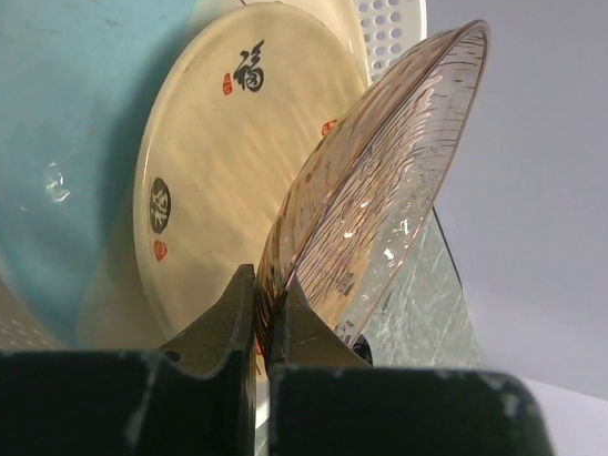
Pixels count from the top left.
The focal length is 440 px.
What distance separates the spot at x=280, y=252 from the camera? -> 0.120m.
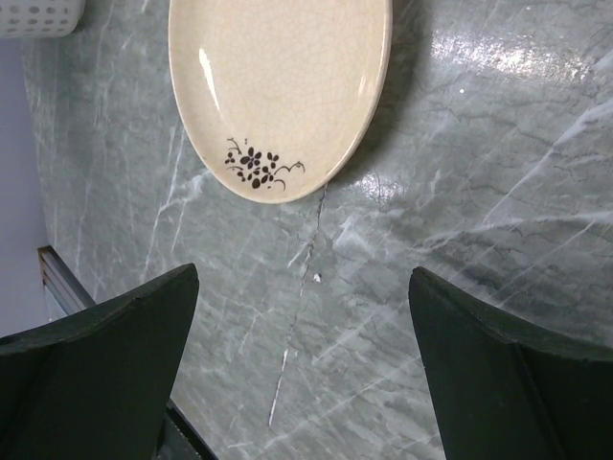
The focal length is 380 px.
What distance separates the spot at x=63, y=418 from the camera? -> 0.073m.
